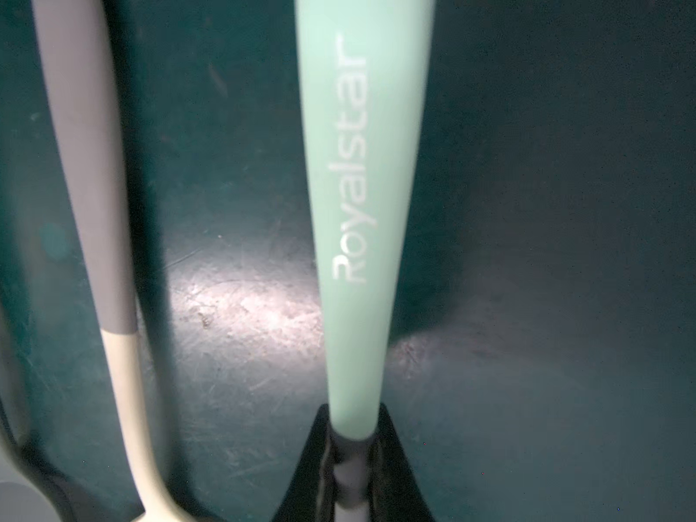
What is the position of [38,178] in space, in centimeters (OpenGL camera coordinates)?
(-11.3, 2.8, -10.5)

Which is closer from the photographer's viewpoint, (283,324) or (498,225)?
(498,225)

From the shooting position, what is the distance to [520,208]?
8.7cm

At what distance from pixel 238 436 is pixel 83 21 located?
14.9 centimetres

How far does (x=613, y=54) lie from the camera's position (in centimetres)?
7.3

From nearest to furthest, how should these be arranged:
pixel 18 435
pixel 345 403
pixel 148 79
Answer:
1. pixel 345 403
2. pixel 148 79
3. pixel 18 435

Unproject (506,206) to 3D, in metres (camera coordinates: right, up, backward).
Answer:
(0.047, 0.015, -0.088)

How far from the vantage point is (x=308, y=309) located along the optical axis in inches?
4.28

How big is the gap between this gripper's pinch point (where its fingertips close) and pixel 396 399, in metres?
0.03

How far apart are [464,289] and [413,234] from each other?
25mm

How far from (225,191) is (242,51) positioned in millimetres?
39

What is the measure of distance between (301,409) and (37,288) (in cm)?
12.0

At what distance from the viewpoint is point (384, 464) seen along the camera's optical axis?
0.228ft

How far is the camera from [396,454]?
7.2 cm

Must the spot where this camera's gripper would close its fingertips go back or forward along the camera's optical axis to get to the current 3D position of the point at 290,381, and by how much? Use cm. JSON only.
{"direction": "forward", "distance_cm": 2.5}

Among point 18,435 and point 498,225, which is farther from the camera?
point 18,435

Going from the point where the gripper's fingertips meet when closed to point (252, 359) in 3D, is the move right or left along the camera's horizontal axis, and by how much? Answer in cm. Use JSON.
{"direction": "left", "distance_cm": 3.9}

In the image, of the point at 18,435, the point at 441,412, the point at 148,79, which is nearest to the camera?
the point at 148,79

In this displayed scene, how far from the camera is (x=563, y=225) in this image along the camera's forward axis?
0.09 metres

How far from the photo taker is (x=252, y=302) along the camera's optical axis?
11.1cm

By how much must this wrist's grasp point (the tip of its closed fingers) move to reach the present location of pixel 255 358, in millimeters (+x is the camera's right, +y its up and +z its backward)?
(-38, 12, -23)

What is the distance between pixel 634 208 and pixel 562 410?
0.07 meters

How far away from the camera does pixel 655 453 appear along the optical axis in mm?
108

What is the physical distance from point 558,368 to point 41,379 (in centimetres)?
22.4

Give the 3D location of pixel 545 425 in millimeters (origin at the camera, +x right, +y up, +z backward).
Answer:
(73, -57, -111)

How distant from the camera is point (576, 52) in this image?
0.07 metres
